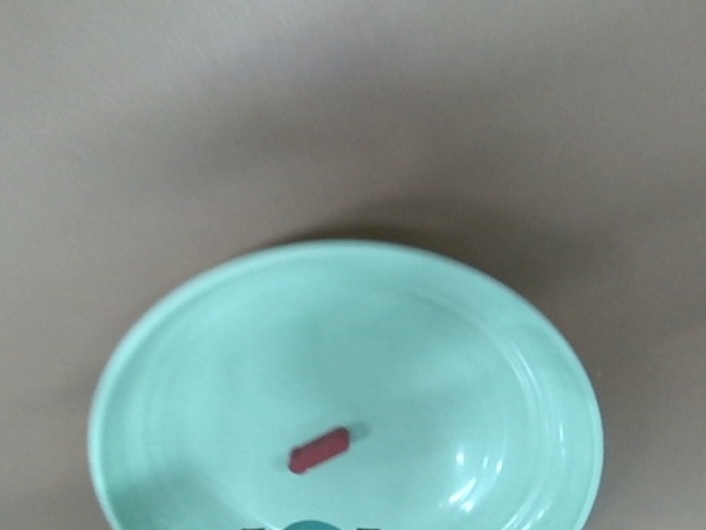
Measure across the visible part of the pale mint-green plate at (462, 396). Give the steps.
True size ≈ 18.8 cm
Edge pixels: (96, 395), (601, 454)
Size in the image = √((601 − 96)² + (454 − 395)²) = 508 px
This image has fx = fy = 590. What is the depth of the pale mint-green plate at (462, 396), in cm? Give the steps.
Depth = focal length × true size ÷ size in the image = 590 × 18.8 ÷ 508 = 21.8 cm
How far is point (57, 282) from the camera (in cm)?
21.6
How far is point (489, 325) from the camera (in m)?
0.210
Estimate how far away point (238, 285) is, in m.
0.198
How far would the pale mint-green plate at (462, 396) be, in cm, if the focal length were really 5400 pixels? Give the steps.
Depth = focal length × true size ÷ size in the image = 5400 × 18.8 ÷ 508 = 199.8 cm
